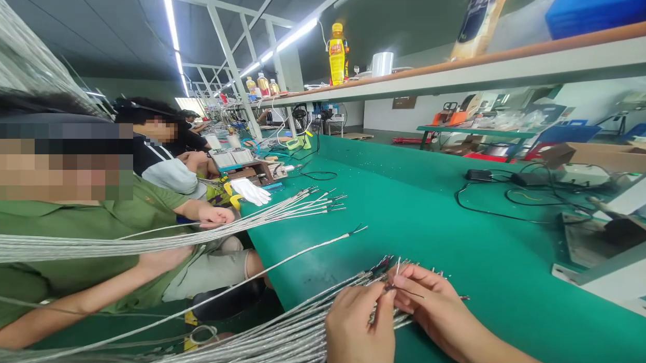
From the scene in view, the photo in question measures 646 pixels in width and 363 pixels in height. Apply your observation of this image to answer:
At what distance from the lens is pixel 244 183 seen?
598 mm

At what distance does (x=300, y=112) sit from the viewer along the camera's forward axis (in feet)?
6.680

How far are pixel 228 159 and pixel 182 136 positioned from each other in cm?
87.6

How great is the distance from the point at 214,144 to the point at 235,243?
2.111 feet

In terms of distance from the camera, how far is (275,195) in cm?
62.3

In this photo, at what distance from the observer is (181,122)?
1.073 m

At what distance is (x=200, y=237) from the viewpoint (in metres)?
0.407

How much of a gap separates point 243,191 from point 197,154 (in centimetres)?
79.3

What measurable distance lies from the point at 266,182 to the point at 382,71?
598 millimetres

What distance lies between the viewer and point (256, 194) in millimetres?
593

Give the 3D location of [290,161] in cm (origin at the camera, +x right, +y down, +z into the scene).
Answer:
(-19.6, -16.5, 103.9)

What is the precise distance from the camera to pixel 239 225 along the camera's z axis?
46.7 centimetres

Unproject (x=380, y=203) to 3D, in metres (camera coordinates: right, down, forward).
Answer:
(0.188, 0.094, 0.509)

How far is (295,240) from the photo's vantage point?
409 millimetres

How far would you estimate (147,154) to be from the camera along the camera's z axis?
33.31 inches

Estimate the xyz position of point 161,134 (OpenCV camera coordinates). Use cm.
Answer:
(-78.9, -31.1, 90.6)

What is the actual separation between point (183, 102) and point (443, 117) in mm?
8403

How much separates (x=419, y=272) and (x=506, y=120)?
2.718 metres
